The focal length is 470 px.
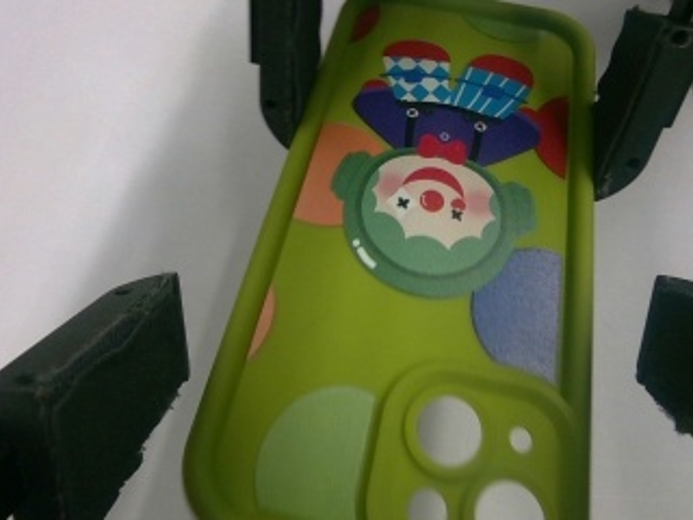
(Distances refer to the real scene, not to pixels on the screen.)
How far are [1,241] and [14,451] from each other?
164 millimetres

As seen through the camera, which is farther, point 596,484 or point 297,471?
point 596,484

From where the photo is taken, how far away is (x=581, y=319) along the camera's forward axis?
8.5 centimetres

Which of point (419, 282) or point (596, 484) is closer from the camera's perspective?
point (419, 282)

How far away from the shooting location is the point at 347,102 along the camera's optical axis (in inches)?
4.22

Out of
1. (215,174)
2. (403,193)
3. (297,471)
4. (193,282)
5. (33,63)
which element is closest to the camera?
(297,471)

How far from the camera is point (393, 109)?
106mm

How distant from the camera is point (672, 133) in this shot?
0.222 meters

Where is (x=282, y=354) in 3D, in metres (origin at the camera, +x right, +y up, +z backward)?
(-0.011, -0.017, -0.084)

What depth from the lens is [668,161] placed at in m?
0.213

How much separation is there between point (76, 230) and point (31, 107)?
0.245 ft

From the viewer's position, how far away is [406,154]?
10.0 centimetres

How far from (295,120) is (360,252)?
3.7 cm

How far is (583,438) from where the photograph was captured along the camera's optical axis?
77 mm

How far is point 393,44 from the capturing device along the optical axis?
114 mm

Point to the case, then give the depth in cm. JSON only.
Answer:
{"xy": [421, 326], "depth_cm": 8.5}

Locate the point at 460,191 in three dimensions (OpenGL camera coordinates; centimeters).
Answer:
(2.4, 1.4, -9.6)

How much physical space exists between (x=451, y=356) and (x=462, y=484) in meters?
0.021
